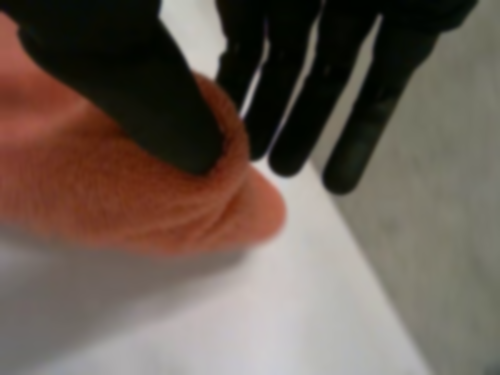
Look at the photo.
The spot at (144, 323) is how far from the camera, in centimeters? 18 centimeters
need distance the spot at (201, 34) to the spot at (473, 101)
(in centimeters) 49 centimeters
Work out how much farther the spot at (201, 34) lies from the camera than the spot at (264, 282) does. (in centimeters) 28 centimeters
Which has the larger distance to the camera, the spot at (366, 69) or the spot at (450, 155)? the spot at (366, 69)
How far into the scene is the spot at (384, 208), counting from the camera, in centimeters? 59 centimeters
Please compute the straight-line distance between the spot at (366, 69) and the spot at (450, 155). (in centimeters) 23 centimeters
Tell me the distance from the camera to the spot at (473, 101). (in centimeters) 52 centimeters
